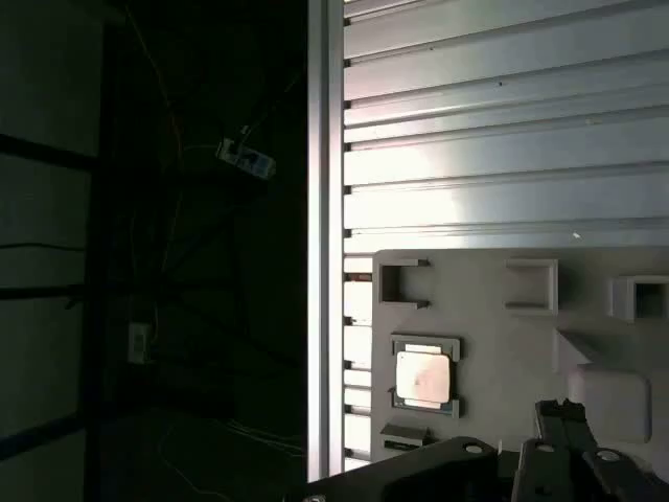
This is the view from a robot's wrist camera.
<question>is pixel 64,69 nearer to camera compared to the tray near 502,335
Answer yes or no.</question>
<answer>no</answer>
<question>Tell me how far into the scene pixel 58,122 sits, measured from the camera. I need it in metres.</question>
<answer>1.31 m</answer>
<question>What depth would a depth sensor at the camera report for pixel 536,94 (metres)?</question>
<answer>0.25 m</answer>
